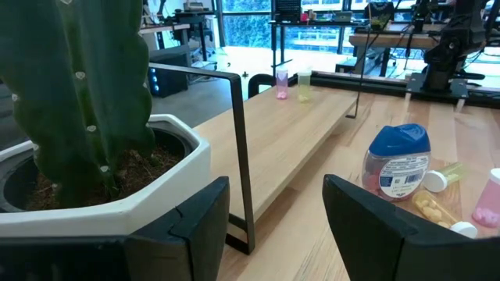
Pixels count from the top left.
Which way in the onboard image, up or down, gets the tool pointing at the ribbed cactus at (73, 48)?
up
Which way in the onboard image, up or down, gets the tool pointing at the white pot at (115, 218)?
down
Which way in the onboard image, up or down, gets the tool pointing at the pink bottle at (487, 211)?
down
How far is the white pot at (115, 218) from me, looking through this camera? [centimeters]
approximately 11.7 centimeters
Tell me the sideways distance I'd have to cover to line up with the pink bottle at (487, 211). [centimeters]
24.6 centimeters right
